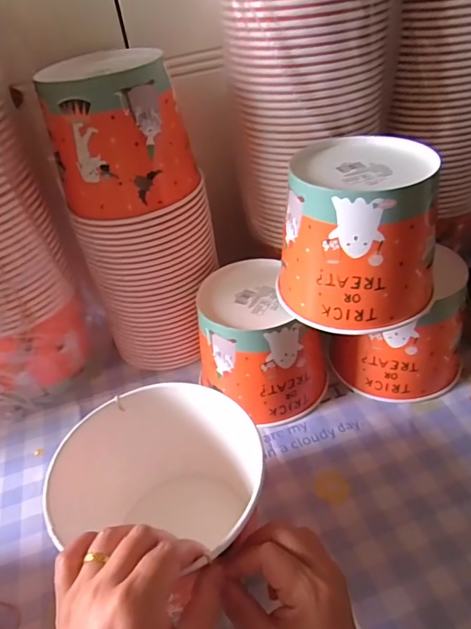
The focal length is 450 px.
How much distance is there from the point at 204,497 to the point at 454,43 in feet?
1.670

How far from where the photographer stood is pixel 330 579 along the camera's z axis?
0.286m

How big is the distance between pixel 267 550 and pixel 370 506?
0.607ft

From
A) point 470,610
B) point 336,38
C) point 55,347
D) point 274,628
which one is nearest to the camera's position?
point 274,628

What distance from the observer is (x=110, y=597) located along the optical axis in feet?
0.786

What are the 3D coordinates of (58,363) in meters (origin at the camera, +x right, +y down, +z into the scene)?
(-0.216, 0.060, 0.548)

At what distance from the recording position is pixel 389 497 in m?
0.444

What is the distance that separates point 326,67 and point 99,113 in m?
0.223

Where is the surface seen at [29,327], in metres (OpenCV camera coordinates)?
(-0.230, 0.014, 0.503)

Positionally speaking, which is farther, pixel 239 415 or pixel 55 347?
pixel 55 347

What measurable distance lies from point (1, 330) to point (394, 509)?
442 mm

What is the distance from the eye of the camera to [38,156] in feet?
1.792

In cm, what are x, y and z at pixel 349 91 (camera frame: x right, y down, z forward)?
(11.5, -22.5, 45.4)

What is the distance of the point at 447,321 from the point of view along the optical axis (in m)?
0.483

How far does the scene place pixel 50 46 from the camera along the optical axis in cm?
58.8

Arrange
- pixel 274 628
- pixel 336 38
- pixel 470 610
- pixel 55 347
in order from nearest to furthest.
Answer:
pixel 274 628, pixel 470 610, pixel 336 38, pixel 55 347

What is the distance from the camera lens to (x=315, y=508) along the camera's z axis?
0.444m

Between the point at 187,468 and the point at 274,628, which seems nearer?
the point at 274,628

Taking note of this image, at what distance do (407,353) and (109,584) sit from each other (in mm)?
370

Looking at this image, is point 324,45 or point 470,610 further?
point 324,45

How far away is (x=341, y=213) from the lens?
1.215ft

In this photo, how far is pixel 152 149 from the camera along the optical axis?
0.455 m

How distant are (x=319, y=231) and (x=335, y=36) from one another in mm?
193
